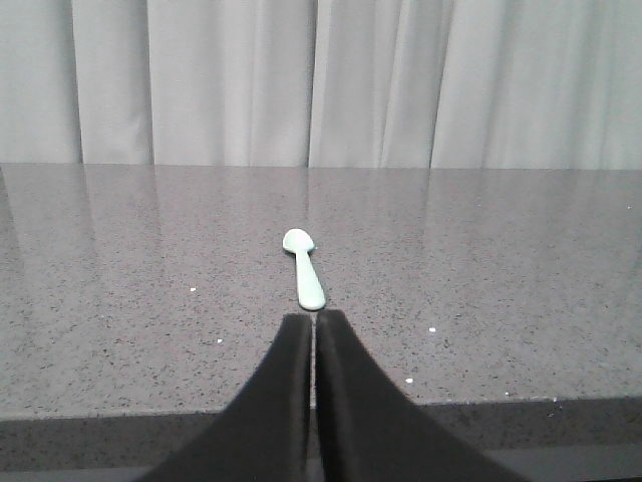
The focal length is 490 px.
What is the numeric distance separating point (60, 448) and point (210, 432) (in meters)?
0.27

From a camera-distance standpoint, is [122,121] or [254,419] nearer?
[254,419]

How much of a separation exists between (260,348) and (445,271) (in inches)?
8.57

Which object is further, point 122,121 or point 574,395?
point 122,121

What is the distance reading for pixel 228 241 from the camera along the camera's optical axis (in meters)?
0.54

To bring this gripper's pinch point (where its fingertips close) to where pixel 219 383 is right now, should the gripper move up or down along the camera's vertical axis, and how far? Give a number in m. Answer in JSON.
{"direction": "down", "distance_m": 0.072}

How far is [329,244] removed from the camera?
0.54 meters

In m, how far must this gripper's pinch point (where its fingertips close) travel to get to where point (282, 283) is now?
0.33

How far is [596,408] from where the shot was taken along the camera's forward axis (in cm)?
31.5

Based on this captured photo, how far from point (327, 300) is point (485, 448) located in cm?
15.9

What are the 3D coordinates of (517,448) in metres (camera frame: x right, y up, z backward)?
(0.132, -0.145, -0.321)

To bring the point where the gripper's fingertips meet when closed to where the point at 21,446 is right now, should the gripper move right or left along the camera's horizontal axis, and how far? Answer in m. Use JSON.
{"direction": "left", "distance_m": 0.165}

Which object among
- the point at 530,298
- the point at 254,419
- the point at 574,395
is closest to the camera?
the point at 254,419

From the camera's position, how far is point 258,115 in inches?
34.08

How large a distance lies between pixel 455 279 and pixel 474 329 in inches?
3.52

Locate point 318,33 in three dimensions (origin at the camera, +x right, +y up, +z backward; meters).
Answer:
(0.015, 0.308, -0.821)

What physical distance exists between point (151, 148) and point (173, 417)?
659 millimetres

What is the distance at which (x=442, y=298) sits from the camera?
430mm

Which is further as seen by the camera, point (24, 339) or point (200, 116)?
point (200, 116)

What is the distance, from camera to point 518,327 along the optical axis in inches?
15.29

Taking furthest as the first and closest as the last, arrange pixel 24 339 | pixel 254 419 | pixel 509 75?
1. pixel 509 75
2. pixel 24 339
3. pixel 254 419

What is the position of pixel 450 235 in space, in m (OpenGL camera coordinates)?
(0.164, -0.017, -0.580)

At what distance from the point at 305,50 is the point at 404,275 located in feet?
1.68

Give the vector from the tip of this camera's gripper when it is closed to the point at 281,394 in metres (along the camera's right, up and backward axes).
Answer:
(-0.005, 0.002, 0.039)

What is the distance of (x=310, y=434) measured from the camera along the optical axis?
0.961 feet

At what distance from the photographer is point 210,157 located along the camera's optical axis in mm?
890

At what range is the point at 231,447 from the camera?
0.217 feet
